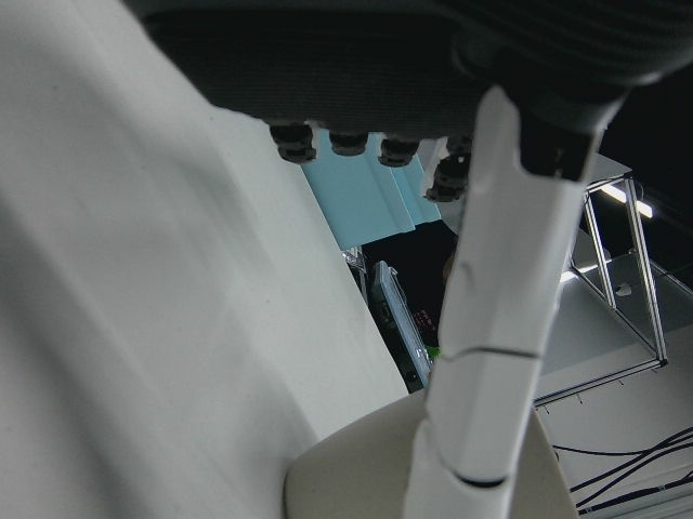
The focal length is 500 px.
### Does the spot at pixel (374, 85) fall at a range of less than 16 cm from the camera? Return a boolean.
true

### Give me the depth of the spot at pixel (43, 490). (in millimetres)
105 mm

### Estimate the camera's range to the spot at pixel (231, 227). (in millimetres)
270 mm

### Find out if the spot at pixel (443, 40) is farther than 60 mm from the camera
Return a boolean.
true

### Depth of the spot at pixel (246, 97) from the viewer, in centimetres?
9.7 cm

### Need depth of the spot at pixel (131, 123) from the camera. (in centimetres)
20.5 cm

